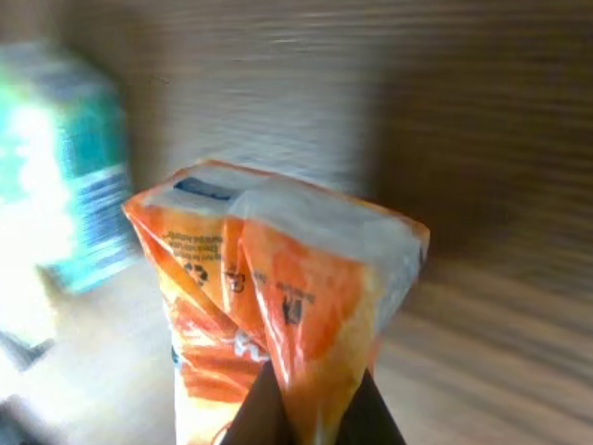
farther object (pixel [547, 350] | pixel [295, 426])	pixel [547, 350]
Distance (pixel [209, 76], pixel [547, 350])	4.2 inches
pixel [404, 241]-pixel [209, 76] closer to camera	pixel [404, 241]
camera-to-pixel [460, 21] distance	3.3 inches
